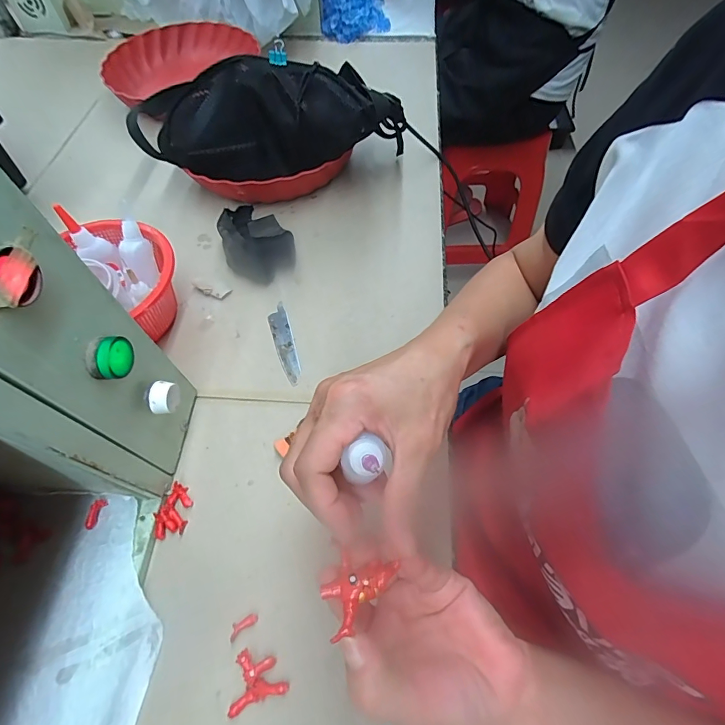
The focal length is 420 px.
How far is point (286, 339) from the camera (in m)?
0.447
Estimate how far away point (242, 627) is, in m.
0.311
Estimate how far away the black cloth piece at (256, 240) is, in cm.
50.0
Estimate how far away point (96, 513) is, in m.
0.340
